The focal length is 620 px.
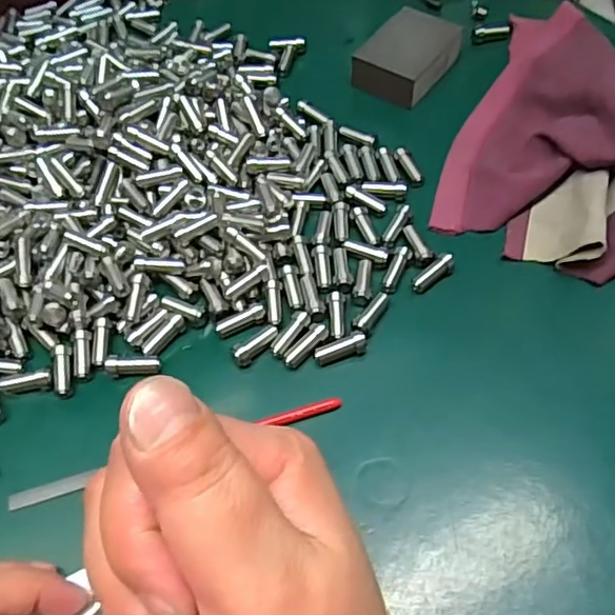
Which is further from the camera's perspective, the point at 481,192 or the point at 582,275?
the point at 481,192

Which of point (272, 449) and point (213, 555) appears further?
point (272, 449)

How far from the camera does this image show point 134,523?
0.14m

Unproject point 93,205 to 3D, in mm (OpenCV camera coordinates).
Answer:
(-128, -61, 370)

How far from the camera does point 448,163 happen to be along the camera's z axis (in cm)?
39.7

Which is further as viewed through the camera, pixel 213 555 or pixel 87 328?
pixel 87 328

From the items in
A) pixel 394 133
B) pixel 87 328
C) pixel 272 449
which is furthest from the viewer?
pixel 394 133

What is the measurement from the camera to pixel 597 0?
497 millimetres

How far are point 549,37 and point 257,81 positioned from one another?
0.21m

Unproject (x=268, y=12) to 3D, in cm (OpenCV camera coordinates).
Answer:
(-3.3, -24.7, 51.9)

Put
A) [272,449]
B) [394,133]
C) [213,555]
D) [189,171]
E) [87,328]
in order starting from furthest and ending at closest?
[394,133] → [189,171] → [87,328] → [272,449] → [213,555]

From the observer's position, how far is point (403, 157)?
39.2 cm

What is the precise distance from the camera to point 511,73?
43.5 cm

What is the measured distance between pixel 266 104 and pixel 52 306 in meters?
0.19

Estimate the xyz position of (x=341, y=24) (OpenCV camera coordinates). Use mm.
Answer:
(28, -228, 501)

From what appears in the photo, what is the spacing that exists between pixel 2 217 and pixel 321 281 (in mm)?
193

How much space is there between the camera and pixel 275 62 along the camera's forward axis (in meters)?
0.45

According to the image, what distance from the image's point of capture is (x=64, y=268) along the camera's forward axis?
34.5 centimetres

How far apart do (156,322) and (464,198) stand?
0.20 m

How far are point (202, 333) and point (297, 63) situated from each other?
0.25 metres

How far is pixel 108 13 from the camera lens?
501mm

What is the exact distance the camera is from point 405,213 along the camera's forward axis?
368 millimetres
